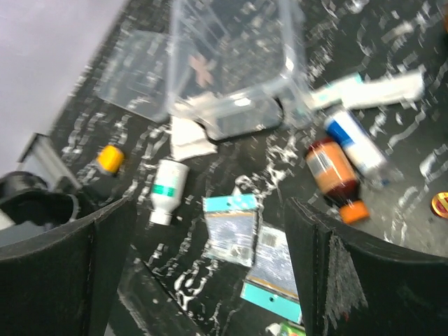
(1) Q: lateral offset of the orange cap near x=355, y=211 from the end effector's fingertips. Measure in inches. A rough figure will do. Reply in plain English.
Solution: About 6 inches to the right.
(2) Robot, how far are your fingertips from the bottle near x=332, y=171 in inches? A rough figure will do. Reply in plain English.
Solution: Approximately 8 inches.
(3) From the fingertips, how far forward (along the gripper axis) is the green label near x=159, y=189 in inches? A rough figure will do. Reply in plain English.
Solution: The green label near x=159, y=189: 7 inches.
